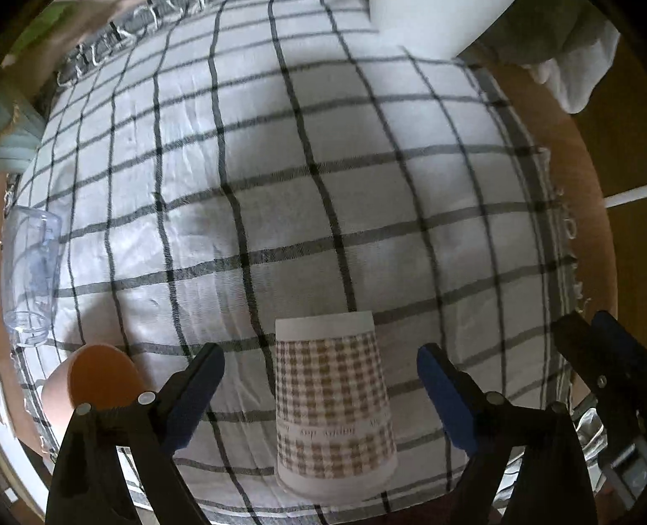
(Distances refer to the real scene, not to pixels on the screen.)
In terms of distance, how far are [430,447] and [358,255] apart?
163 mm

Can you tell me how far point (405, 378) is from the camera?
15.6cm

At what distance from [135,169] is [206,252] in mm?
106

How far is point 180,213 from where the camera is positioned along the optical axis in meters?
0.158

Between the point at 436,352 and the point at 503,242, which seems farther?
the point at 503,242

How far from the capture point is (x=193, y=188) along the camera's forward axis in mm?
160

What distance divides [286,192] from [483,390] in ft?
0.698

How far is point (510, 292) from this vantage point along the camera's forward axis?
0.537 ft

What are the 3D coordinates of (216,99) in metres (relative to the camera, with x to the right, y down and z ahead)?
(-0.087, -0.135, 0.167)

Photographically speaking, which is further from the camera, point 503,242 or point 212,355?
point 503,242

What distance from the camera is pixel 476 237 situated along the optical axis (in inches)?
6.53

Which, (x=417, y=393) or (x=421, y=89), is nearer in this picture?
(x=417, y=393)

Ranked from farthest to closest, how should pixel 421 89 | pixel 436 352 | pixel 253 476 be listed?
1. pixel 421 89
2. pixel 253 476
3. pixel 436 352

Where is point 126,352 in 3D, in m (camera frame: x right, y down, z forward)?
(-0.154, 0.068, 0.148)

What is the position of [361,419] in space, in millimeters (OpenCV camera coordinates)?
(17, 70, 98)

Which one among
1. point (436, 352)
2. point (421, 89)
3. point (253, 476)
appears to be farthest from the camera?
point (421, 89)

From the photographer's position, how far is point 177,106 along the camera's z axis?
16.5 cm

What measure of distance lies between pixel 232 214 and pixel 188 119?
10.0 cm

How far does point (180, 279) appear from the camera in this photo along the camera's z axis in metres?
0.155

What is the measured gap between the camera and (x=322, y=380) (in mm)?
102

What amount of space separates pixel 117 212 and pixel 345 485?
239 millimetres

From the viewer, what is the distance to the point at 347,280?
160mm

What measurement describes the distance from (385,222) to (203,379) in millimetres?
138
